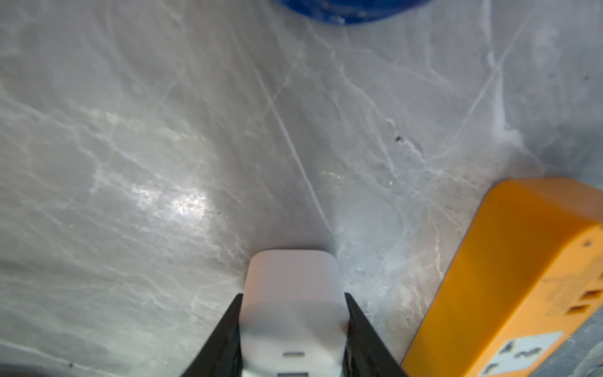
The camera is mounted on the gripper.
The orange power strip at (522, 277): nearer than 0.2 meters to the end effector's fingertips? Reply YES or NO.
YES
